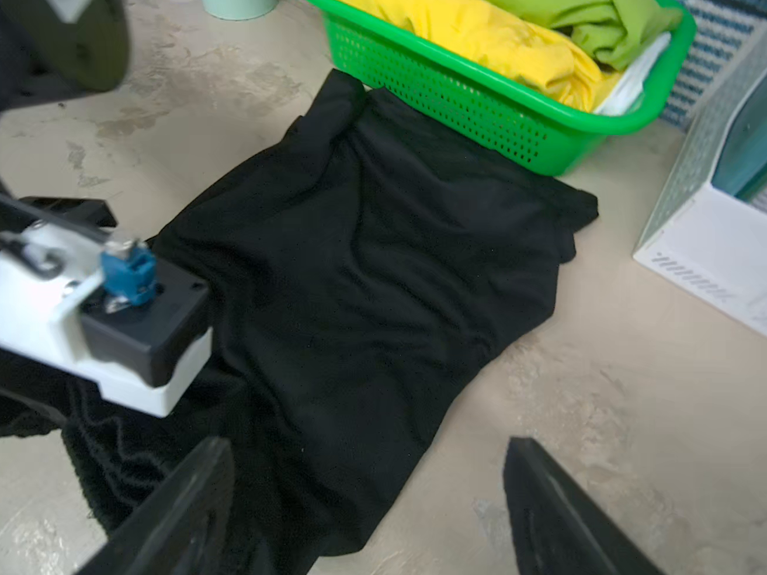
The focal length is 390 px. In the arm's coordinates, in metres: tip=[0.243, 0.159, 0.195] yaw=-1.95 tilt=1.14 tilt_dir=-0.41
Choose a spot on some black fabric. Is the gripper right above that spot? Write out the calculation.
Black fabric: pixel (377, 246)
Where the gripper would land: (348, 532)
Error right in the image ≈ 0.015 m
Error up in the image ≈ 0.191 m
Image right, in the arm's axes = (cos(yaw), sin(yaw)) = (cos(-1.95), sin(-1.95)) = (-0.370, -0.929)
Image up, in the arm's axes = (-sin(yaw), cos(yaw)) = (0.929, -0.370)
Move = error right * image right + error up * image up = 0.015 * (-0.370, -0.929) + 0.191 * (0.929, -0.370) = (0.172, -0.085) m
New position = tip + move = (0.243, 0.159) + (0.172, -0.085) = (0.415, 0.074) m
Length of the move = sqrt(0.172^2 + (-0.085)^2) = 0.192 m
Lined up (within 0.02 m)? 0.192 >= 0.02, so no
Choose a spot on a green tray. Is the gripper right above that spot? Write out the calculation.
Green tray: pixel (537, 131)
Where the gripper would land: (348, 532)
Error right in the image ≈ 0.156 m
Error up in the image ≈ 0.279 m
Image right, in the arm's axes = (cos(yaw), sin(yaw)) = (cos(-1.95), sin(-1.95)) = (-0.370, -0.929)
Image up, in the arm's axes = (-sin(yaw), cos(yaw)) = (0.929, -0.370)
Move = error right * image right + error up * image up = 0.156 * (-0.370, -0.929) + 0.279 * (0.929, -0.370) = (0.201, -0.248) m
New position = tip + move = (0.243, 0.159) + (0.201, -0.248) = (0.444, -0.089) m
Length of the move = sqrt(0.201^2 + (-0.248)^2) = 0.319 m
Lined up (within 0.02 m)? 0.319 >= 0.02, so no
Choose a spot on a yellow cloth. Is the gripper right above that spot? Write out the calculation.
Yellow cloth: pixel (529, 54)
Where the gripper would land: (348, 532)
Error right in the image ≈ 0.133 m
Error up in the image ≈ 0.301 m
Image right, in the arm's axes = (cos(yaw), sin(yaw)) = (cos(-1.95), sin(-1.95)) = (-0.370, -0.929)
Image up, in the arm's axes = (-sin(yaw), cos(yaw)) = (0.929, -0.370)
Move = error right * image right + error up * image up = 0.133 * (-0.370, -0.929) + 0.301 * (0.929, -0.370) = (0.230, -0.235) m
New position = tip + move = (0.243, 0.159) + (0.230, -0.235) = (0.473, -0.076) m
Length of the move = sqrt(0.230^2 + (-0.235)^2) = 0.329 m
Lined up (within 0.02 m)? 0.329 >= 0.02, so no
